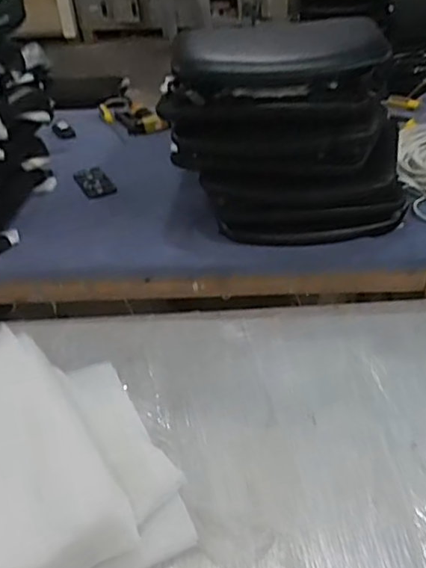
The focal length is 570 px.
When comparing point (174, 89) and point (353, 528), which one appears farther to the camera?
point (174, 89)

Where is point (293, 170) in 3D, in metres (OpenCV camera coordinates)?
(0.177, -0.238, 1.289)

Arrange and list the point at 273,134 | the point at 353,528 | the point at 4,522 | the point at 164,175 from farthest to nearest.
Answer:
the point at 164,175 → the point at 273,134 → the point at 353,528 → the point at 4,522

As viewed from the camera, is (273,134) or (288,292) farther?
(288,292)

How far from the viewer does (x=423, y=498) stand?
911mm

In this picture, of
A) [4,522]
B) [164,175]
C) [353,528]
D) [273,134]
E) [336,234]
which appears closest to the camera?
[4,522]

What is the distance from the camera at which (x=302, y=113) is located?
1183mm

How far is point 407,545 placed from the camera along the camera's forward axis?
844mm

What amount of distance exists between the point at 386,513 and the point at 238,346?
19.67 inches

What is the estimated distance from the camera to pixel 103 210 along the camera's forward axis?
1567 mm

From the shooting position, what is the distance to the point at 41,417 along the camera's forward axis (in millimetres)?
998

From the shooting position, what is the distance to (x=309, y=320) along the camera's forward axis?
1.336m

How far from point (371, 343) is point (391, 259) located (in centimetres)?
23.9

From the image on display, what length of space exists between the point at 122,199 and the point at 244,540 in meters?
1.003

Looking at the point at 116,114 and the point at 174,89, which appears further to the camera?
the point at 116,114

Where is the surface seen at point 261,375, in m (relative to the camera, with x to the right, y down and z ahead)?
(0.105, 0.195, 1.189)

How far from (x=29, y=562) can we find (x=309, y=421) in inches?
22.30

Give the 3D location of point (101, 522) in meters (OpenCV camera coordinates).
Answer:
(-0.164, 0.348, 0.798)

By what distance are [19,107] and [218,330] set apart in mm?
733

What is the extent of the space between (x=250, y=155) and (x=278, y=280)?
309 millimetres

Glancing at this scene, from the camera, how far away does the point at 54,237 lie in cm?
147.2

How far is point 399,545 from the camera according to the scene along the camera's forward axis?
846 mm

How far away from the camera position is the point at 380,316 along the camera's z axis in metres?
1.341
